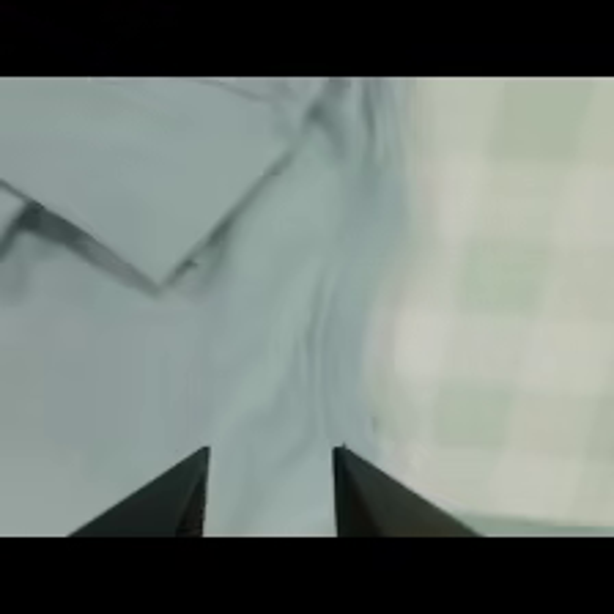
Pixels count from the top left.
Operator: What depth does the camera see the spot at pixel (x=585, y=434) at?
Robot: It's about 13.0 inches away.
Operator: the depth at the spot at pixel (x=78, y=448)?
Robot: The camera is 14.8 inches from the spot at pixel (x=78, y=448).
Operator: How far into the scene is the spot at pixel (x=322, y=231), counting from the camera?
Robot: Roughly 13.0 inches.
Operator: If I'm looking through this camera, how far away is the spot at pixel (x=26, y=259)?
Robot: Depth: 14.0 inches.
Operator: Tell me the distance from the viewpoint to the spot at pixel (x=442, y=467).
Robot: Around 13.5 inches.
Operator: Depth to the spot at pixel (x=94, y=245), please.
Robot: 13.7 inches, roughly.
